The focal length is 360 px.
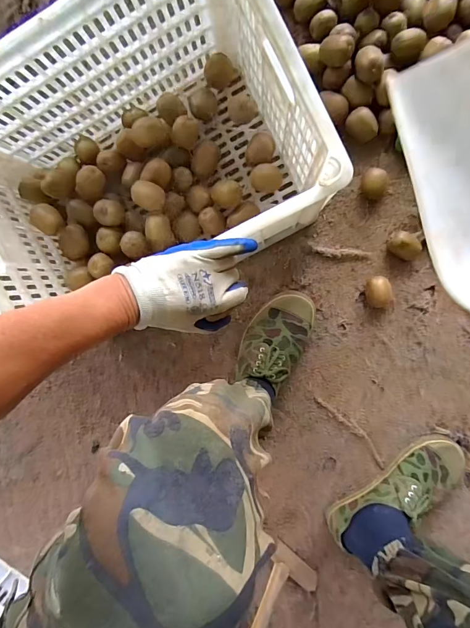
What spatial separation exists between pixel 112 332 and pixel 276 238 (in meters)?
0.40

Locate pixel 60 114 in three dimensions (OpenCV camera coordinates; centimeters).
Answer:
(-27.8, -31.7, 56.7)

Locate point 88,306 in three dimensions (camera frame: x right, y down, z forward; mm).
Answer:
(-146, -7, 357)

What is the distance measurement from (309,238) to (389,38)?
1.088 feet

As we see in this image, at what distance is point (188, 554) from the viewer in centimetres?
19.4

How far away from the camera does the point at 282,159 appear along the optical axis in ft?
2.08

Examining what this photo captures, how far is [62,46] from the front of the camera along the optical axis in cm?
45.7

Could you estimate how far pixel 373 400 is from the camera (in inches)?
27.33

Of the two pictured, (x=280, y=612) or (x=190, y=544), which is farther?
(x=280, y=612)

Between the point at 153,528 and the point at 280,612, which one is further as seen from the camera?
the point at 280,612

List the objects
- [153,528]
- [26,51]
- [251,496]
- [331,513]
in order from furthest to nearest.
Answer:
[331,513] > [26,51] > [251,496] > [153,528]

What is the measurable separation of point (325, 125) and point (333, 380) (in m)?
0.45

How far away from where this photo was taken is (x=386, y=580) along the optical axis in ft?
1.66

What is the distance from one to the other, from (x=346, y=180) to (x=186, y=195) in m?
0.31

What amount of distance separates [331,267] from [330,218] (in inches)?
3.44

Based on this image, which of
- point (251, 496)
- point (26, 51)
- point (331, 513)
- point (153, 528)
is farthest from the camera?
point (331, 513)

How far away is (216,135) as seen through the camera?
0.65 m

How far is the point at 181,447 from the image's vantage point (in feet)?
0.79

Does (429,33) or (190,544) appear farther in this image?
(429,33)

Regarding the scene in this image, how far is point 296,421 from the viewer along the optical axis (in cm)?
69.9

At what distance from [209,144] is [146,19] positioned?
0.19m

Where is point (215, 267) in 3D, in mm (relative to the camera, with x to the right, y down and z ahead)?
(-22, -54, 416)

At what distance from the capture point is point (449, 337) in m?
0.67
